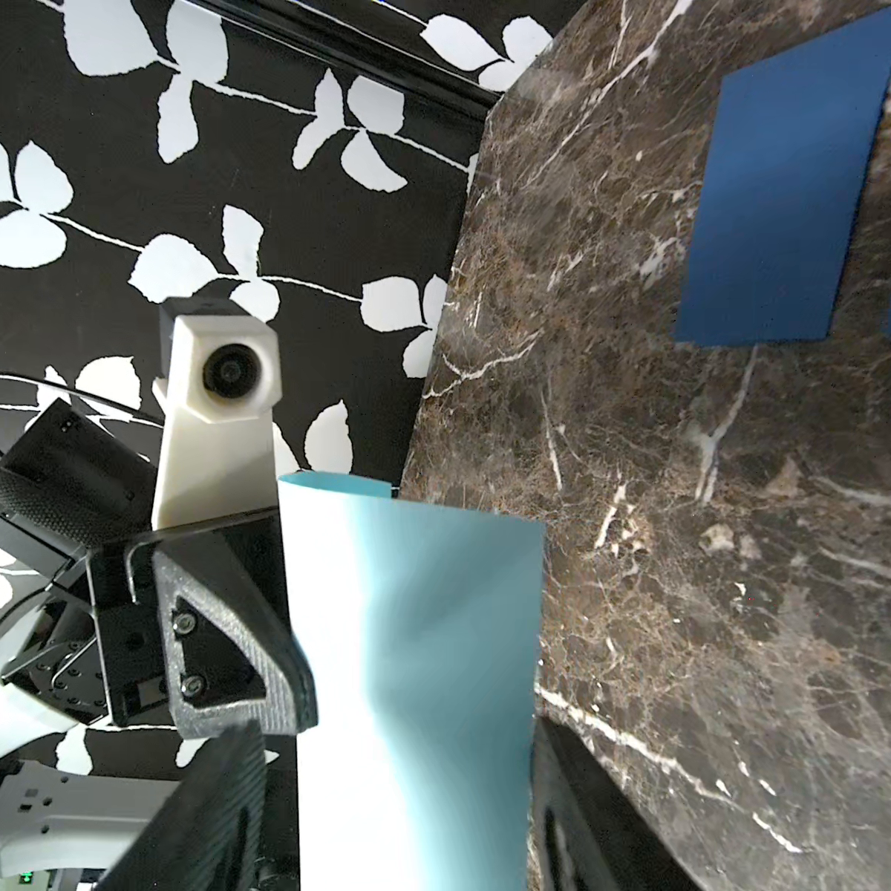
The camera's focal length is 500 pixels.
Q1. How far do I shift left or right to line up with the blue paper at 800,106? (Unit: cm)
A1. 17.2 centimetres to the right, approximately.

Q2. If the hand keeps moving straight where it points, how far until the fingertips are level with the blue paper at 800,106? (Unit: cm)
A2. 19.0 centimetres ahead.

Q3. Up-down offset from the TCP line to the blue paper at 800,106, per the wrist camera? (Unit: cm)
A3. The blue paper at 800,106 is 11.8 centimetres up.

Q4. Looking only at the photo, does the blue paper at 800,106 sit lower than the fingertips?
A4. No.

